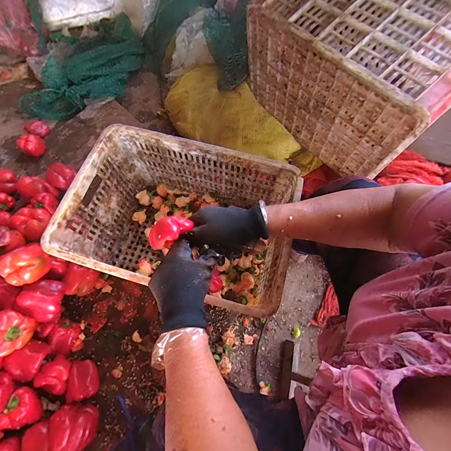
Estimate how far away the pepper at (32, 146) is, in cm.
88.8
